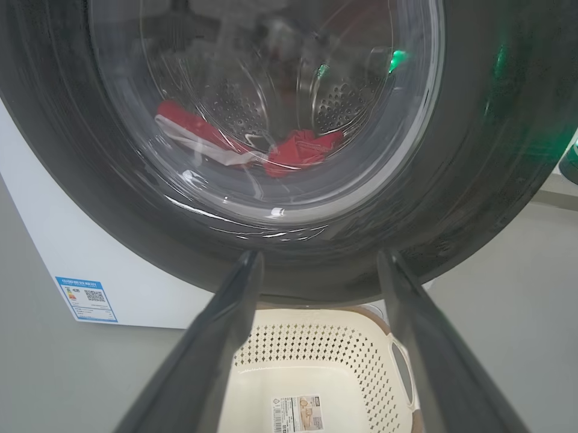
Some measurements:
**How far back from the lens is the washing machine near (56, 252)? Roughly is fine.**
42 centimetres

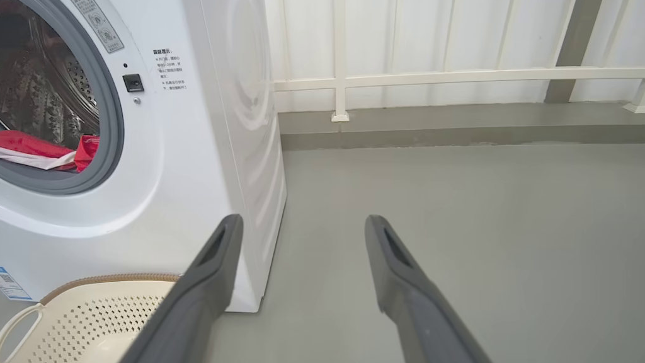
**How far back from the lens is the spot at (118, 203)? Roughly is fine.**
46 centimetres

